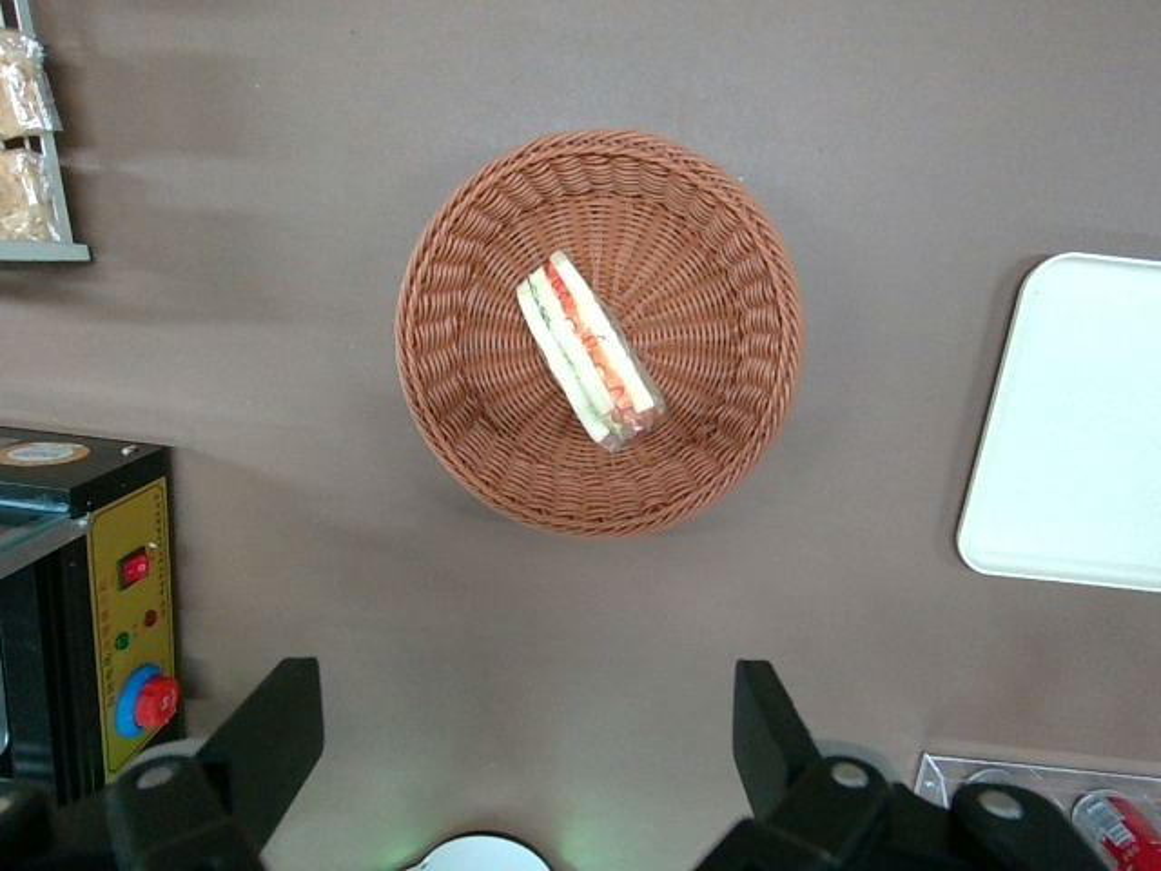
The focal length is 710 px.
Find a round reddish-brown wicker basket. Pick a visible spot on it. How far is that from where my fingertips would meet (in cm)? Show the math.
Where the fingertips would meet: pixel (533, 670), depth ≈ 16.3 cm
Round reddish-brown wicker basket: pixel (472, 418), depth ≈ 56.3 cm
Ahead = object depth − fingertip depth = 56.3 − 16.3 = 40.0 cm
Right of the fingertips ≈ -7.8 cm
Down from the fingertips ≈ -7.4 cm
Total distance = √(ahead² + right² + down²) = √(40.0² + (-7.8)² + (-7.4)²) = 41.4 cm
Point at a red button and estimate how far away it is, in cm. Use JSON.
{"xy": [135, 568], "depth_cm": 56.5}
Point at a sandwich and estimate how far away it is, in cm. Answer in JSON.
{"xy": [590, 354], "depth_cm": 46.7}
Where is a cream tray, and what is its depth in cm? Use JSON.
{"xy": [1080, 418], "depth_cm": 56.5}
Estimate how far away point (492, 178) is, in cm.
47.9
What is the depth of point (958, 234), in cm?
53.4
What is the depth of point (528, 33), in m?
0.507
